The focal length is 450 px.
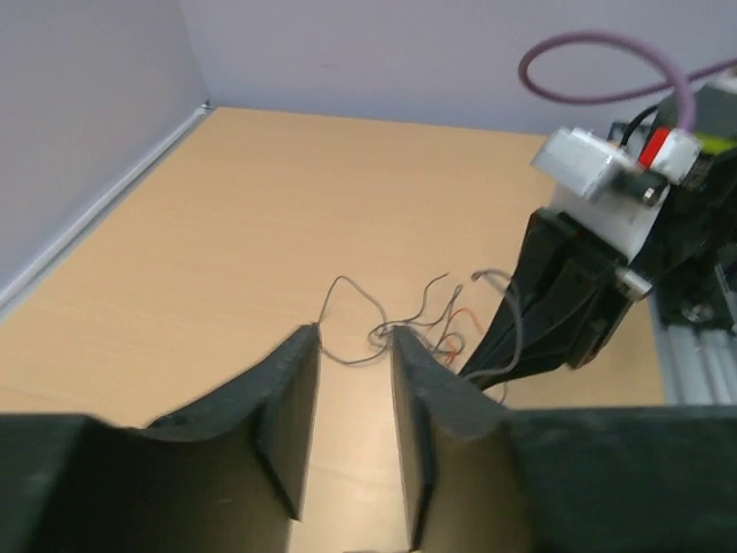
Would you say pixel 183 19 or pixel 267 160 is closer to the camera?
pixel 267 160

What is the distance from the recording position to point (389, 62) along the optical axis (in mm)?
743

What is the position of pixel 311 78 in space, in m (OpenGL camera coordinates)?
(-0.101, 0.348, -0.799)

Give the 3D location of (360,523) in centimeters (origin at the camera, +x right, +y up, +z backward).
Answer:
(-0.6, -19.5, -35.4)

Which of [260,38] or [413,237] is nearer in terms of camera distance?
[413,237]

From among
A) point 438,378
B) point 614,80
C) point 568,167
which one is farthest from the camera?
point 614,80

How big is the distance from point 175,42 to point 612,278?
80.5cm

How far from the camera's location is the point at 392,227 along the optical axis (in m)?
0.597

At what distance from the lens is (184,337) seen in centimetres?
48.7

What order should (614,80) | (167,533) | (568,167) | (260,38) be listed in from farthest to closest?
(260,38) → (614,80) → (568,167) → (167,533)

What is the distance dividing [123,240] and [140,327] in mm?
165

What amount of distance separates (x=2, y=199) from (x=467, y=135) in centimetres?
65.2

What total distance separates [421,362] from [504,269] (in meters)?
0.457

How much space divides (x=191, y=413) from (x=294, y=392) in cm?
2.5

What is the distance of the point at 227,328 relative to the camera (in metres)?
0.493

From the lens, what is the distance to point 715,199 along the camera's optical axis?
26.7 centimetres

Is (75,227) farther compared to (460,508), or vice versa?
(75,227)

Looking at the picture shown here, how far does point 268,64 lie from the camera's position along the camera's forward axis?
0.803 meters

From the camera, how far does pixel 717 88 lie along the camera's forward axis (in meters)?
0.267

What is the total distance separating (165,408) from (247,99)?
636mm

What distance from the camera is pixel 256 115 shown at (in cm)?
83.0

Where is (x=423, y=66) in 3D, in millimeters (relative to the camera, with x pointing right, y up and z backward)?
(89, 340, -735)

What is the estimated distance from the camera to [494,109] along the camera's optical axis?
75.4 centimetres
